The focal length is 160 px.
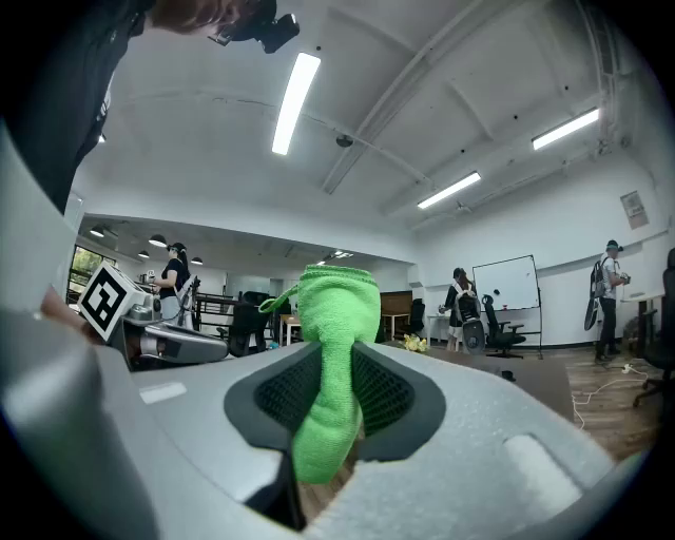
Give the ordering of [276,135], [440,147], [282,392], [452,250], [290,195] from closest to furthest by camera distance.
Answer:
[282,392] → [276,135] → [440,147] → [290,195] → [452,250]

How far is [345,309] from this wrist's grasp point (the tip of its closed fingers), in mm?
24

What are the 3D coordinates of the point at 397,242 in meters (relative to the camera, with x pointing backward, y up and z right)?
(-3.830, 0.549, 1.464)

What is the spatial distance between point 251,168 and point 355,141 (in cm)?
190.6

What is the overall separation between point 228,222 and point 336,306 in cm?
275.0

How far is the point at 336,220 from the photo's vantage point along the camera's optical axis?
10.231 ft

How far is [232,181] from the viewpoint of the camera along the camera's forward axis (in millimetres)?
2285

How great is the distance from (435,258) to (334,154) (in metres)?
3.31

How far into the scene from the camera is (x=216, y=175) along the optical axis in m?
2.16

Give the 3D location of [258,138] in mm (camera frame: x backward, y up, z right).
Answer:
(-1969, 1971, -1251)

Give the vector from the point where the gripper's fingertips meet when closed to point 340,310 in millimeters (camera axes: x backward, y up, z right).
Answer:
(-1, 21, 8)

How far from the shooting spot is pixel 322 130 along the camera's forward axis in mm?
1903

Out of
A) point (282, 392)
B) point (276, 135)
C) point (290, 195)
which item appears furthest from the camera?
point (290, 195)

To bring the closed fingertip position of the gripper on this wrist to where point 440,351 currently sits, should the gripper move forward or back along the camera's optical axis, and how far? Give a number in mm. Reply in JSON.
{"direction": "forward", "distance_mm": 744}

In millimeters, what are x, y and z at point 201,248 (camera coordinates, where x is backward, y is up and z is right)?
(-4286, 511, -4484)

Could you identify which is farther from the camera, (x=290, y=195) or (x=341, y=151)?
(x=290, y=195)

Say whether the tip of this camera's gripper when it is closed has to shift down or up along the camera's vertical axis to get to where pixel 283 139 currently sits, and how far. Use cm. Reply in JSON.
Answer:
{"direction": "up", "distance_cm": 145.7}

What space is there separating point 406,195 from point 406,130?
58.20 inches

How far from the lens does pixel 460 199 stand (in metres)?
2.82

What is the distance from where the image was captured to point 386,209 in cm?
365.8

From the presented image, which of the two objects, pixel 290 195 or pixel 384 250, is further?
pixel 384 250

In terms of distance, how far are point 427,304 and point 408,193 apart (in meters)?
2.74

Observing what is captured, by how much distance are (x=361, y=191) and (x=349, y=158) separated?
889 mm

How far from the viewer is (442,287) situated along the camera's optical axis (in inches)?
136.78

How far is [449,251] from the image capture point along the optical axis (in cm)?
335.4

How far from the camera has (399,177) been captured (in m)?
2.73

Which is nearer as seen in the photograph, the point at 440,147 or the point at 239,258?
the point at 440,147
